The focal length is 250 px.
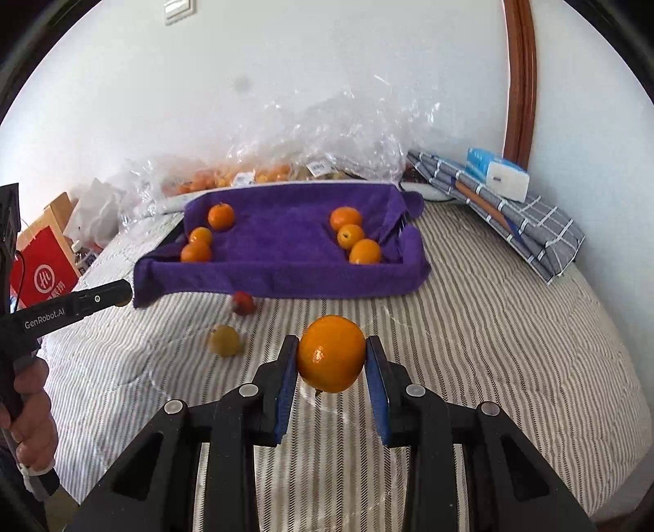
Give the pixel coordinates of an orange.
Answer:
(330,352)

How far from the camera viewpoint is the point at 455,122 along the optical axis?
0.45m

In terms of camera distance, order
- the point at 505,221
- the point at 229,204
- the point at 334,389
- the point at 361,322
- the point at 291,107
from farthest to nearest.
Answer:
the point at 291,107 > the point at 229,204 > the point at 505,221 > the point at 361,322 > the point at 334,389

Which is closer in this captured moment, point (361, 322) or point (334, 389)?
point (334, 389)

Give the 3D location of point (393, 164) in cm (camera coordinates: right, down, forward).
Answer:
(10.2, -18.6, 37.2)

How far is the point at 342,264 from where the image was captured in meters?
0.23

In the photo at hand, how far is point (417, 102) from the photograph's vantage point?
0.938ft

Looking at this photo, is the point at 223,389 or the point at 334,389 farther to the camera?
the point at 223,389

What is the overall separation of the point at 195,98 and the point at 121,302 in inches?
20.77

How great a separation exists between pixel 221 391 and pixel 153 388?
74 mm

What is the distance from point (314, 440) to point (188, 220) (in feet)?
1.16

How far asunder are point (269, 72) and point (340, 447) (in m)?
0.62

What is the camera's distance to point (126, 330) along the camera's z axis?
0.22 meters

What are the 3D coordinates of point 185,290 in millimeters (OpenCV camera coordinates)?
(-175, 14, 266)

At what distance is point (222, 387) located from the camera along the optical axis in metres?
0.18

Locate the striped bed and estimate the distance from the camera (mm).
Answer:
[511,348], 188 mm

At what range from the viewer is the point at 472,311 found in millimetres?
223

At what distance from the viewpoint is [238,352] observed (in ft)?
0.68

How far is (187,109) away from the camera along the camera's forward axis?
1.396 feet
